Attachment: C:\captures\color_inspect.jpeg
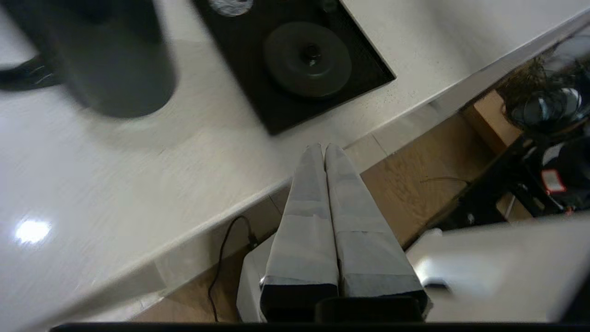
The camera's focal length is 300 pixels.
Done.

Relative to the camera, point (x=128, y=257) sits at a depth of 0.35 m.
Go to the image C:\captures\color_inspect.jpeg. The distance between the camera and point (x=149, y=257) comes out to 0.35 m.
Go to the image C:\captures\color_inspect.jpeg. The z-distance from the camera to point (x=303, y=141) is 0.45 m.
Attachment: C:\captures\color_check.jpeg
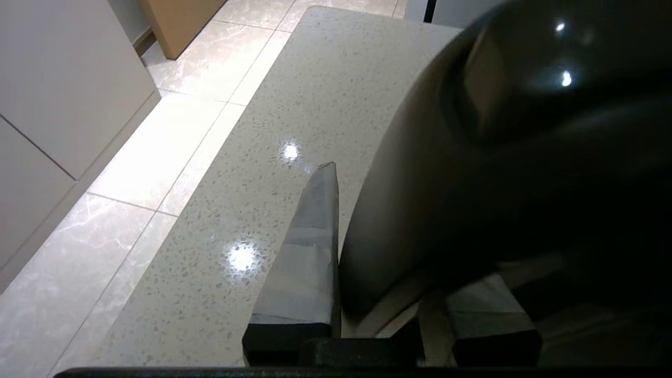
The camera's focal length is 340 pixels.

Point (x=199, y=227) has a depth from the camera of 0.27 m.
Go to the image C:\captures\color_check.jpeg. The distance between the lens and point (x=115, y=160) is 1.42 m.
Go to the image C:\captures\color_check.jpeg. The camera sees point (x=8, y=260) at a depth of 1.10 m.
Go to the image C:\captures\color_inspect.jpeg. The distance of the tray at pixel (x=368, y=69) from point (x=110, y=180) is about 0.42 m.
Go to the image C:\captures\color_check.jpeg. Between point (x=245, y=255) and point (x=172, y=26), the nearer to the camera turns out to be point (x=245, y=255).
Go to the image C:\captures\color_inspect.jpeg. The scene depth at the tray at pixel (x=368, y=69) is 0.51 m.
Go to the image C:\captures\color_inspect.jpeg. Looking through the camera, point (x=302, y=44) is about 0.47 m away.
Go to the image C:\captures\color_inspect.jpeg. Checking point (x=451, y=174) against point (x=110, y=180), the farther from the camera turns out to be point (x=451, y=174).
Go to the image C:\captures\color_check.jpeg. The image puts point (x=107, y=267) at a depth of 1.18 m.
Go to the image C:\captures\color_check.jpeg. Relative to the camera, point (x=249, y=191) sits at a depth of 0.29 m.
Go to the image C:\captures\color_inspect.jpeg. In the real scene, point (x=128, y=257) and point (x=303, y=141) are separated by 0.27 m, point to point.
